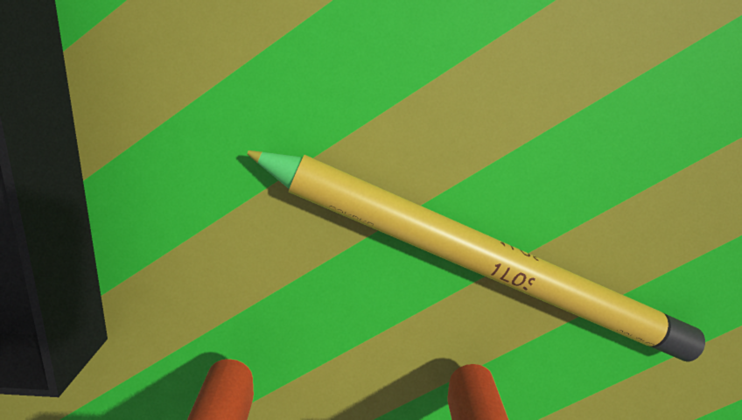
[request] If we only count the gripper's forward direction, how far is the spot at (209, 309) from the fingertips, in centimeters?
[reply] The spot at (209, 309): 1.1 centimeters.
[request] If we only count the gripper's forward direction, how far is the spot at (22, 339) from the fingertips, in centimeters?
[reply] The spot at (22, 339): 0.8 centimeters.
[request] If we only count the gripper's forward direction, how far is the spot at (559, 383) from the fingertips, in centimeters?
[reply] The spot at (559, 383): 0.8 centimeters.
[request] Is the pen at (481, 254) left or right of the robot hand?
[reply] From what I can see, right.
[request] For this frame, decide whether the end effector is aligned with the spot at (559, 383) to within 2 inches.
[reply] no
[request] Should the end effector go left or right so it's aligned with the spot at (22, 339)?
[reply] Pretty sure it's left.
